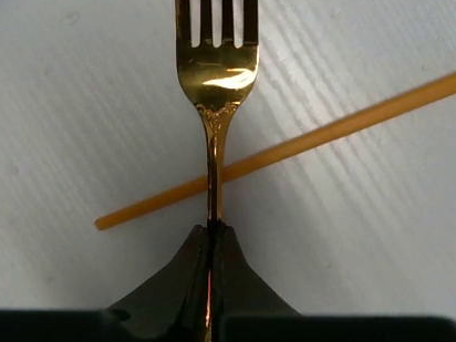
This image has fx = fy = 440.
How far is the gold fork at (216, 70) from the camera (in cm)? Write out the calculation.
Real size ≈ 2.6 cm
Opposite edges: (177, 71), (257, 69)
Size in the image = sqrt((257 - 177)^2 + (71 - 69)^2) = 80 px
Distance = focal length * real size / size in the image = 440 * 2.6 / 80 = 14.3 cm
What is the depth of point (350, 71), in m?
0.14
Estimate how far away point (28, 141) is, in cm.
14.7
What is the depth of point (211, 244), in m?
0.13
